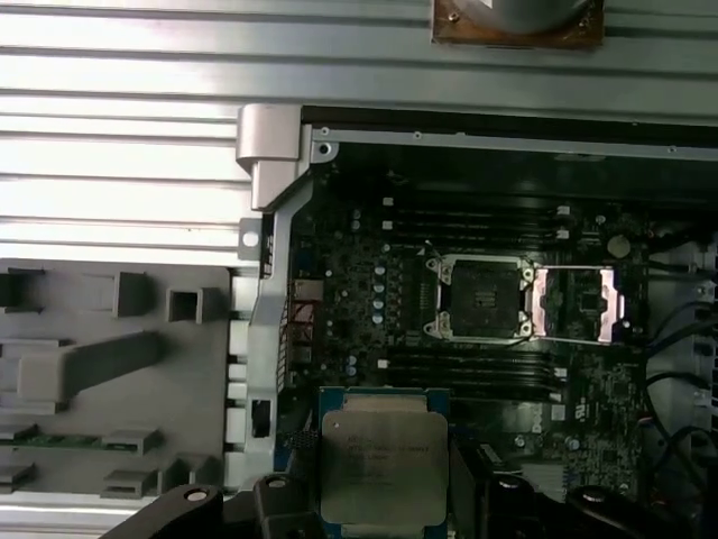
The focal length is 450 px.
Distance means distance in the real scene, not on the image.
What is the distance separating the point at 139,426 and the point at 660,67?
1.907 feet

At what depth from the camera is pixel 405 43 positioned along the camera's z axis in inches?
16.32

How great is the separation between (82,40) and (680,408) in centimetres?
64.7

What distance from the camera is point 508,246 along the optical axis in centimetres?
38.3

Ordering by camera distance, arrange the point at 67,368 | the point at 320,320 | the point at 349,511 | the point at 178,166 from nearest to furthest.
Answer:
1. the point at 349,511
2. the point at 67,368
3. the point at 320,320
4. the point at 178,166

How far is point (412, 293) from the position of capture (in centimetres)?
38.2

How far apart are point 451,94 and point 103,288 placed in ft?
1.196

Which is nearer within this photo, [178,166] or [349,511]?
[349,511]

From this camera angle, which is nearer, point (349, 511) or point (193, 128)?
point (349, 511)

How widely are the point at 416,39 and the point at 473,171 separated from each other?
186 mm

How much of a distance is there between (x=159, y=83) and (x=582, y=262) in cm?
41.8

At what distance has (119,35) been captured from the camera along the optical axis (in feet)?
1.366

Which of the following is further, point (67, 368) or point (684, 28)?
point (684, 28)

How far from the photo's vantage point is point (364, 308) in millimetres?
383

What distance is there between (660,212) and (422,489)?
0.377 meters

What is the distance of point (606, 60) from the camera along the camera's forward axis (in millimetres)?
413

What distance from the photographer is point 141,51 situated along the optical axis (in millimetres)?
416

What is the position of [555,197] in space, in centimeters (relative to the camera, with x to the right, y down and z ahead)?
(17.1, -6.6, 38.1)

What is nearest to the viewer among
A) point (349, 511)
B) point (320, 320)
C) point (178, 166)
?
point (349, 511)

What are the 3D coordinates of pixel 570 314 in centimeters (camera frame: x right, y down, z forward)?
(18.5, 3.5, 38.4)

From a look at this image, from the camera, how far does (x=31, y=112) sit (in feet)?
1.359

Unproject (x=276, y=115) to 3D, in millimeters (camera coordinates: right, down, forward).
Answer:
(-43, -85, 238)

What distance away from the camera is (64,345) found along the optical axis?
0.393 m
